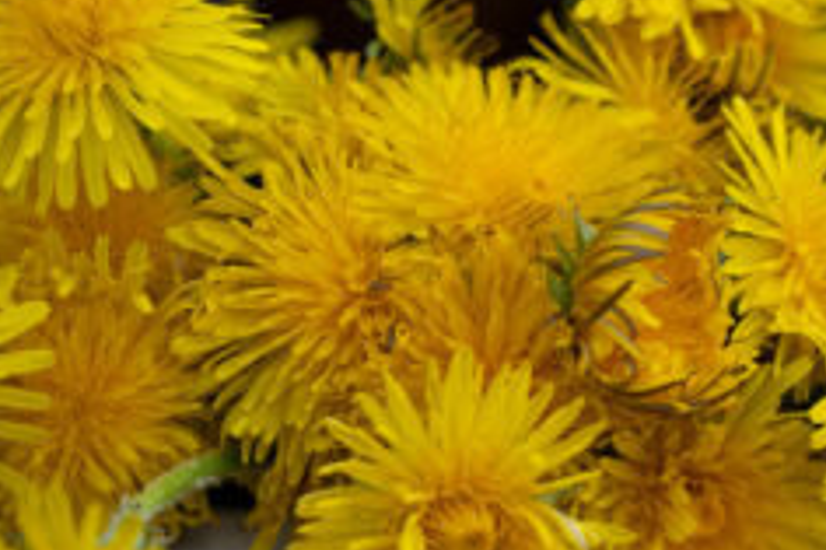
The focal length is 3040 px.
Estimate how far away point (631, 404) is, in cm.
33.8
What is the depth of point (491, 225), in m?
0.34
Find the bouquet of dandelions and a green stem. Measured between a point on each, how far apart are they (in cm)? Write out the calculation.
Bouquet of dandelions: pixel (337, 310), depth ~ 34.3 cm
Green stem: pixel (180, 485), depth ~ 34.0 cm
Offset in the image plane ~ 2.6 cm
Depth offset = 34.3 - 34.0 = 0.3 cm
Straight-line distance = sqrt(offset in the image plane**2 + depth offset**2) = sqrt(2.6**2 + 0.3**2) = 2.6 cm
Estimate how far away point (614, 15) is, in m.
0.36
